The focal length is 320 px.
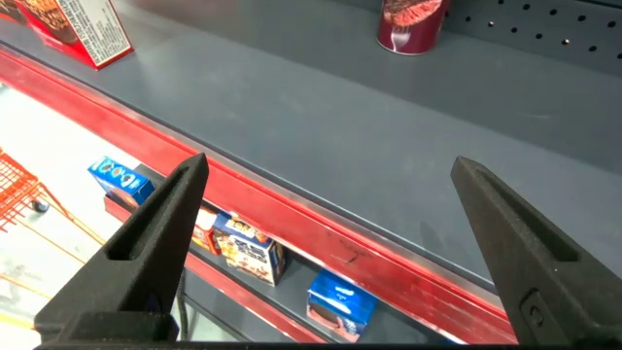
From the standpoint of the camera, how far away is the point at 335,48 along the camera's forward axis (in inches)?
15.00

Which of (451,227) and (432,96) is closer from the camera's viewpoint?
(451,227)

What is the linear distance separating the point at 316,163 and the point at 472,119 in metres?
0.172

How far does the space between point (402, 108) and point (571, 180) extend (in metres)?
0.163

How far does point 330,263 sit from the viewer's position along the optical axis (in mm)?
276

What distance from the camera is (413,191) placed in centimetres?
26.3

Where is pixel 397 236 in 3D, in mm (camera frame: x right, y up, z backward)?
(67, -47, -237)

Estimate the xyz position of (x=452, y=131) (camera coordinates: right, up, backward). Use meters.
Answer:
(0.141, 0.042, -0.306)

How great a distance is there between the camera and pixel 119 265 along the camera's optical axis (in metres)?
0.072

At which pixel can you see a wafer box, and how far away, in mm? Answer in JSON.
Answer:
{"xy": [83, 29], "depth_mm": 315}

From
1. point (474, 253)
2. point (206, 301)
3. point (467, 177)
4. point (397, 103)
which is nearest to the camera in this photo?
point (467, 177)

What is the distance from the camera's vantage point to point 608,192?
27.4 centimetres

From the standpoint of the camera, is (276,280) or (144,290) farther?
(276,280)

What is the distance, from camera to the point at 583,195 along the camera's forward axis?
0.885 ft

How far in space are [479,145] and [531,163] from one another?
0.047 m

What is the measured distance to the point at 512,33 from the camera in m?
0.382

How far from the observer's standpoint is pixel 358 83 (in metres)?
0.342

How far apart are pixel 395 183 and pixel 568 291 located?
20.1 centimetres
